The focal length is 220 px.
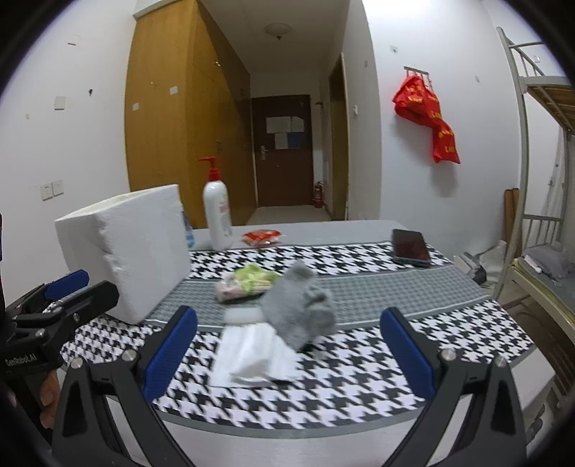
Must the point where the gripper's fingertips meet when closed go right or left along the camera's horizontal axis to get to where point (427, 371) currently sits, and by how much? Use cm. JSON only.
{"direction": "right", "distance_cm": 5.0}

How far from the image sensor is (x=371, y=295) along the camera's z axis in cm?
28.8

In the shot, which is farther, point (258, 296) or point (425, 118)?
point (425, 118)

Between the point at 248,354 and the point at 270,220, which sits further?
the point at 270,220

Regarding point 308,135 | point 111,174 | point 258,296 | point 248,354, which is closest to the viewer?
point 248,354

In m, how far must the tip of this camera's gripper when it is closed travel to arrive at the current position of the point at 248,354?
0.10

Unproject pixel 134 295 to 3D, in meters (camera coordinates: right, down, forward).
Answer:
(-0.201, 0.066, 0.234)

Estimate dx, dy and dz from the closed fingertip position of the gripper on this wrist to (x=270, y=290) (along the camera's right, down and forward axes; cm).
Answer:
(-2.3, 2.1, 14.2)

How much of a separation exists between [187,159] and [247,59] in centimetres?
251.5

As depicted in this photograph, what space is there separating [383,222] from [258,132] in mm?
3583

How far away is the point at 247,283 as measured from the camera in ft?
0.96

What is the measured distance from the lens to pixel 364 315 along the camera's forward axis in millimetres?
252

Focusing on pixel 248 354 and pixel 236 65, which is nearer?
pixel 248 354

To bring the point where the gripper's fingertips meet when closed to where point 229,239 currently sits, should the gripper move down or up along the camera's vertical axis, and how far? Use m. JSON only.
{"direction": "up", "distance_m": 0.048}

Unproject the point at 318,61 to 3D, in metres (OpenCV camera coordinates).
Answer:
(0.503, -2.963, 2.633)

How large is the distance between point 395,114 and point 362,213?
2.773 ft

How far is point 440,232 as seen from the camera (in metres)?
1.36

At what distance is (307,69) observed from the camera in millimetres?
2987

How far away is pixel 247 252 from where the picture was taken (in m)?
0.45

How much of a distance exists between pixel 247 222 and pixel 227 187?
3.169 feet

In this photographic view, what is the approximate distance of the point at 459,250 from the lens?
1408 mm

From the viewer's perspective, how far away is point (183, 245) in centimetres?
35.1

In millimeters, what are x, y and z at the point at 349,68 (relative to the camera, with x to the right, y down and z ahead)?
(549, -1585, 1448)

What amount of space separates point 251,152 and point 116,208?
3.71 m

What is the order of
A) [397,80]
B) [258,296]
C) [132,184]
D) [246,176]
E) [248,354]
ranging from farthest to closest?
[246,176] > [132,184] > [397,80] > [258,296] > [248,354]

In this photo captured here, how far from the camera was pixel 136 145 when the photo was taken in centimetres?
126.3

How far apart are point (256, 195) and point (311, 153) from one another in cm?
125.7
